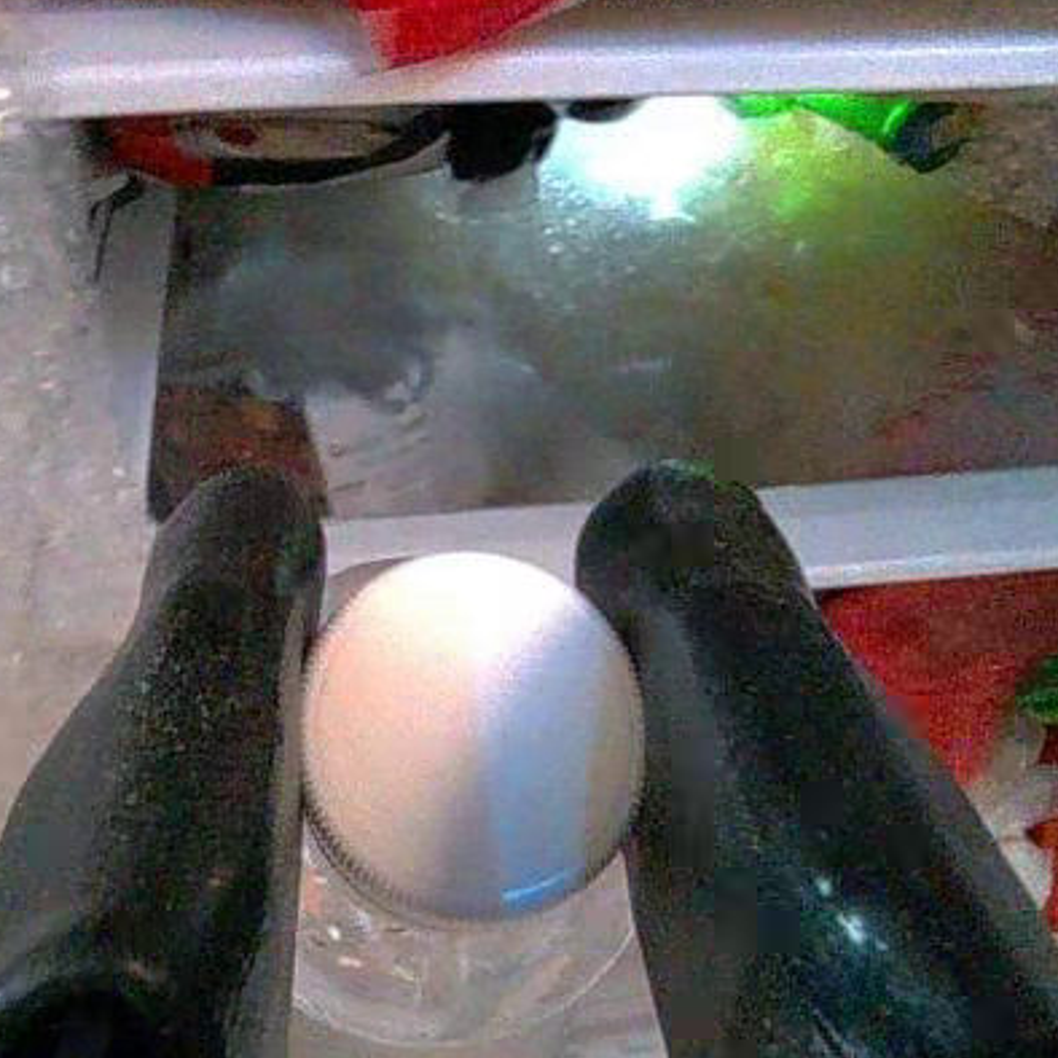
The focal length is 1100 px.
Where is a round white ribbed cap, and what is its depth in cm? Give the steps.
Pixel: (473, 750)
Endpoints: (472, 554), (472, 919)
Span in the image = 919 - 554 = 365 px
Real span ≈ 2.6 cm
Distance = focal length × real span / span in the image = 1100 × 2.6 / 365 = 7.8 cm
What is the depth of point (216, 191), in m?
0.547
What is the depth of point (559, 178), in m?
0.550
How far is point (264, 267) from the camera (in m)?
0.504
